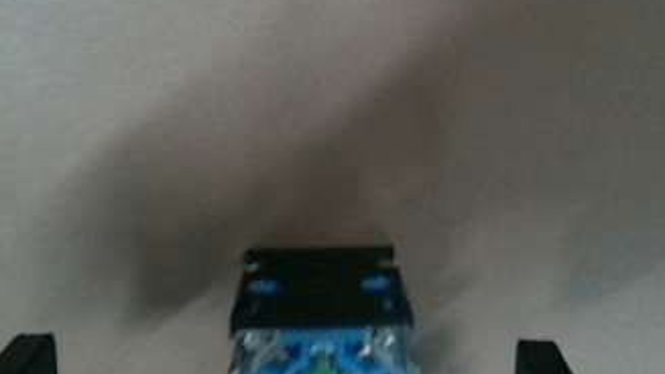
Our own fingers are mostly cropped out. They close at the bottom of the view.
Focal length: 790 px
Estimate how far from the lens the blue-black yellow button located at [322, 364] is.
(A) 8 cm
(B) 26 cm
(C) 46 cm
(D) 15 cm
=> D
